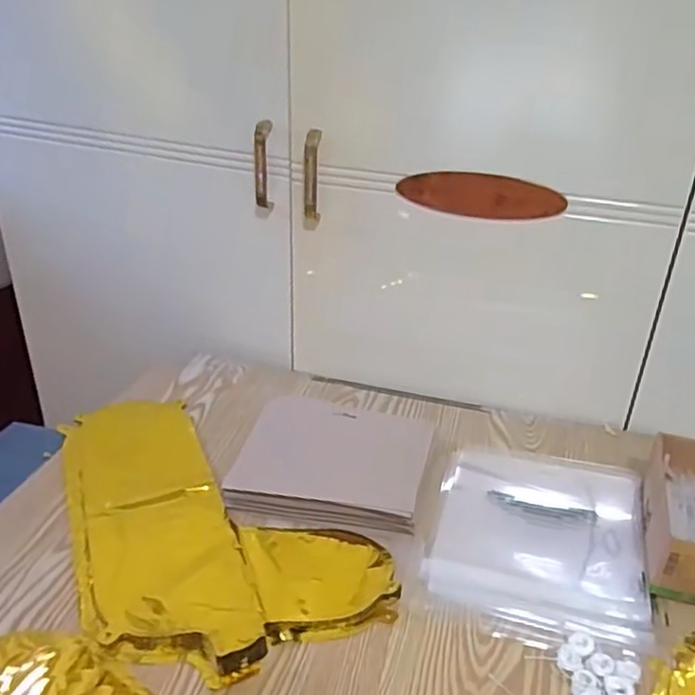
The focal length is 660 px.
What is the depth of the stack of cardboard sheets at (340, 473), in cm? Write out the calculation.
Opposite edges: (242, 445), (421, 482)
Actual span ~ 19.8 cm
Span in pixels = sqrt((421 - 242)**2 + (482 - 445)**2) = 183 px
Depth = focal length * actual span / span in pixels = 660 * 19.8 / 183 = 71.4 cm
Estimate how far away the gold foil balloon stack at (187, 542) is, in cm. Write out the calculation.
Opposite edges: (64, 430), (350, 632)
Actual span ~ 34.4 cm
Span in pixels = sqrt((350 - 64)**2 + (632 - 430)**2) = 350 px
Depth = focal length * actual span / span in pixels = 660 * 34.4 / 350 = 64.9 cm
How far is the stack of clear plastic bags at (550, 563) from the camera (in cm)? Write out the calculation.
Opposite edges: (421, 566), (643, 564)
Actual span ~ 22.2 cm
Span in pixels = sqrt((643 - 421)**2 + (566 - 564)**2) = 222 px
Depth = focal length * actual span / span in pixels = 660 * 22.2 / 222 = 66.0 cm
